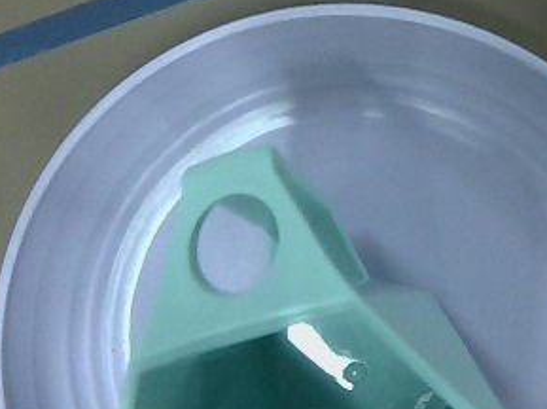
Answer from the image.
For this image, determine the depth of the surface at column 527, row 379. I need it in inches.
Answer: 10.0 inches
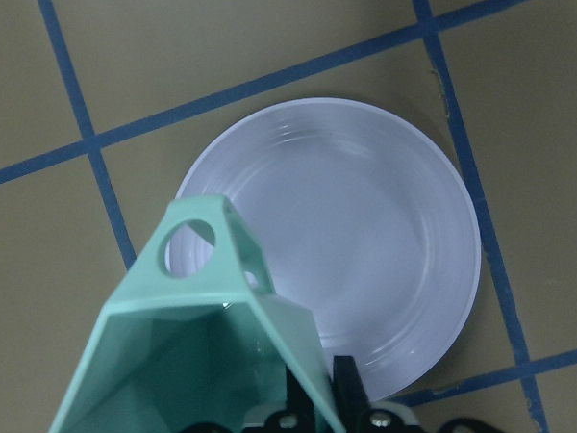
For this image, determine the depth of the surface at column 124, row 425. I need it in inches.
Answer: 5.9 inches
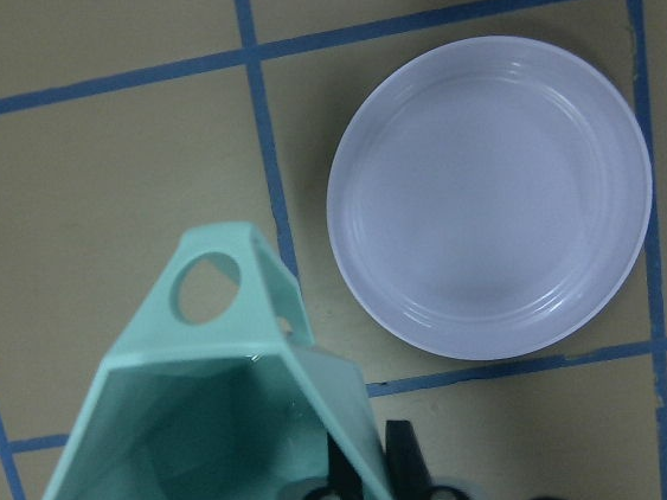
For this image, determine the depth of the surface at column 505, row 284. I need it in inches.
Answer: 14.6 inches
